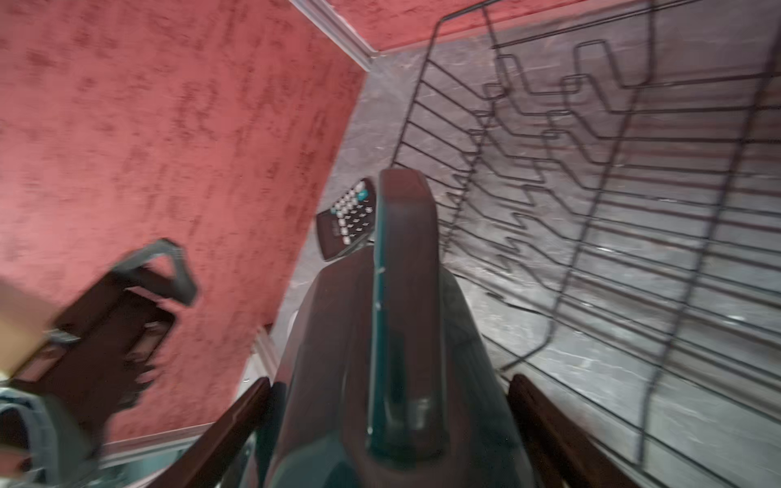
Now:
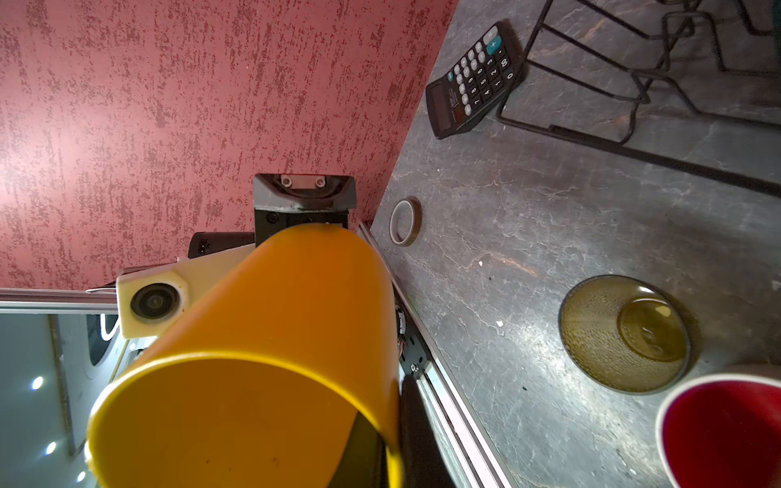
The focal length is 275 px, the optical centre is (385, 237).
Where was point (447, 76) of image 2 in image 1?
[330, 210]
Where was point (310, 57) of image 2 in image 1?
[206, 187]
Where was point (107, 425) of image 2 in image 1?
moved
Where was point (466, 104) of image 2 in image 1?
[345, 235]
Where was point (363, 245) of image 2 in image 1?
moved
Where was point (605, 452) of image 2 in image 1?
out of view
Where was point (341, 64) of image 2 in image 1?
[239, 192]
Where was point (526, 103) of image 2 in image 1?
hidden
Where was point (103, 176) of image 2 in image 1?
out of view
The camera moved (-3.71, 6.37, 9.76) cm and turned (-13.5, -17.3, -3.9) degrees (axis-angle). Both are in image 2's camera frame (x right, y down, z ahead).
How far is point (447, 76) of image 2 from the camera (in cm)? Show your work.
Match in image 1: (330, 210)
Lens distortion: small, but non-square pixels can throw off triangulation
Estimated depth ≈ 47.4 cm
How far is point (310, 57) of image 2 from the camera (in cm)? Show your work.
Match in image 1: (206, 187)
Lens distortion: small, but non-square pixels can throw off triangulation
Estimated depth ≈ 53.2 cm
